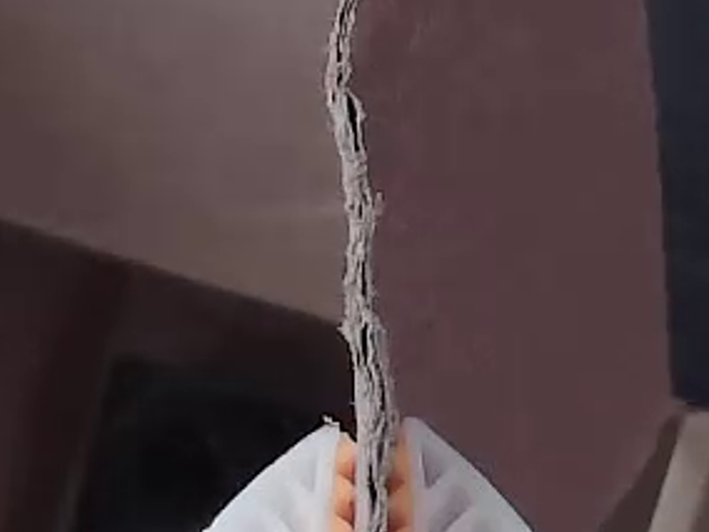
please estimate depth for the point at [48, 256]
In cm, please. 32.2
Work out whether the point at [173, 71] or the point at [667, 8] is the more distant one. point at [667, 8]
What depth does the camera see the point at [141, 440] at? In cm, please. 30.7
Checking: how far is the point at [198, 455] from the point at [178, 480]? In cm, please. 0.8
I want to know how far the point at [178, 480] is from the camera. In cm, please. 30.1
